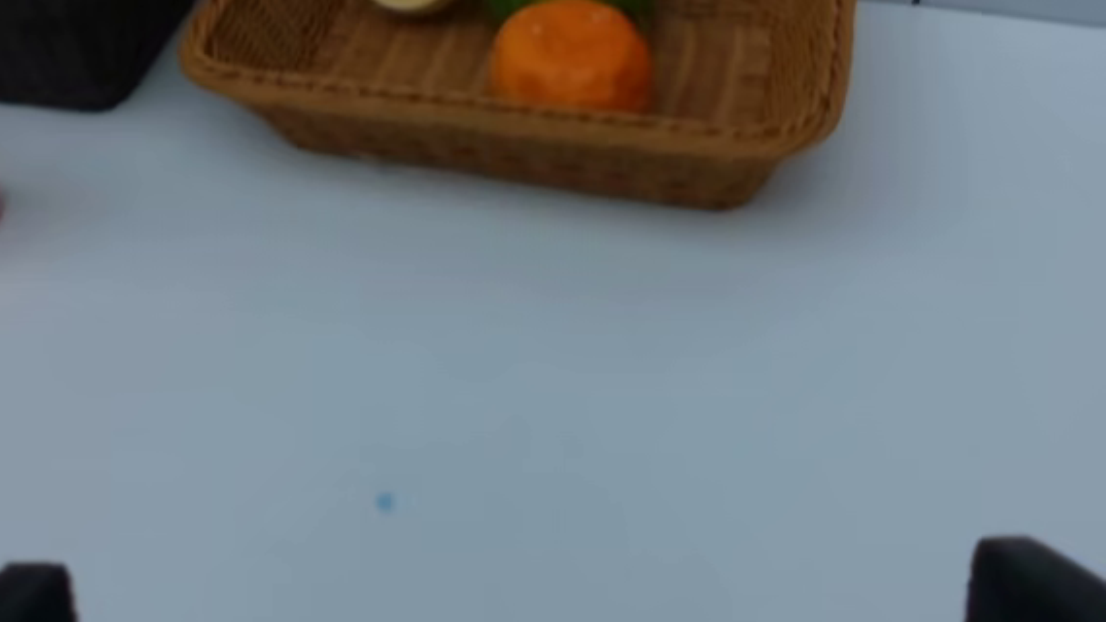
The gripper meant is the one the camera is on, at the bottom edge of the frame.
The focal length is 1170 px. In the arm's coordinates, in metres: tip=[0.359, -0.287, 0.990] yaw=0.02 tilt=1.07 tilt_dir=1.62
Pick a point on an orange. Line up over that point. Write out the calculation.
Orange: pixel (564, 51)
Spot straight below the gripper: below the picture
Error right in the picture ~ 0.021 m
Error up in the picture ~ 0.362 m
Picture right, in the arm's axes = (cos(yaw), sin(yaw)) = (cos(0.02), sin(0.02)) = (1.000, 0.020)
Picture up, in the arm's axes = (-sin(yaw), cos(yaw)) = (-0.020, 1.000)
Move = error right * picture right + error up * picture up = 0.021 * (1.000, 0.020) + 0.362 * (-0.020, 1.000) = (0.014, 0.362) m
New position = tip + move = (0.359, -0.287) + (0.014, 0.362) = (0.373, 0.075) m
Length of the move = sqrt(0.014**2 + 0.362**2) = 0.362 m
Lined up already (within 0.02 m)? 0.362 >= 0.02, so no
